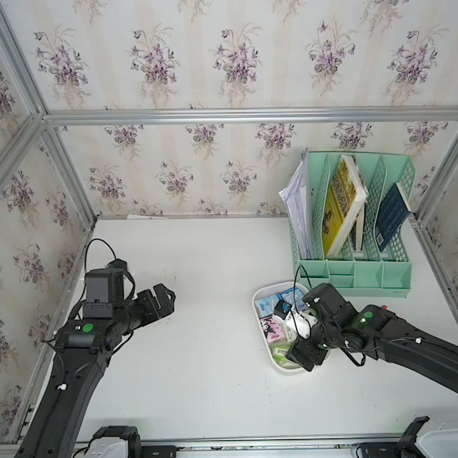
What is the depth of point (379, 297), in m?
1.018
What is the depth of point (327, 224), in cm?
109.9
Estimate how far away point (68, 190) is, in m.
1.134
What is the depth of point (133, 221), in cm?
124.8
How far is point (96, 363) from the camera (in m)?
0.508
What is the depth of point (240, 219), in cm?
124.9
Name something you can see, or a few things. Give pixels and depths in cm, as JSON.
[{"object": "white paper stack", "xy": [295, 193], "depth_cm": 87.9}, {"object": "dark blue notebook", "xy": [394, 210], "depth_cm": 106.1}, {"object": "yellow book", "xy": [347, 193], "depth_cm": 96.1}]
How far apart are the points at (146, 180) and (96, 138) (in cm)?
19.2
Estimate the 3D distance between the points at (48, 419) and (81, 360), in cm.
8.2
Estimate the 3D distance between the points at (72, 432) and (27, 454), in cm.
5.3
